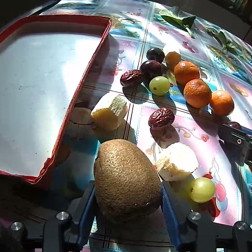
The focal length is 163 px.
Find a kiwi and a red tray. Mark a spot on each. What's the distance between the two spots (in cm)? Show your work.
Kiwi: pixel (127, 179), depth ~ 9.9 cm
Red tray: pixel (67, 112), depth ~ 12.0 cm
Gap across the image ~ 6.6 cm
Depth gap = 12.0 - 9.9 = 2.1 cm
Straight-line distance = sqrt(gap across the image**2 + depth gap**2) = sqrt(6.6**2 + 2.1**2) = 6.9 cm
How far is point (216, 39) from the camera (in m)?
0.381
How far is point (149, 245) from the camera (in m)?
0.111
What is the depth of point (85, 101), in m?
0.168
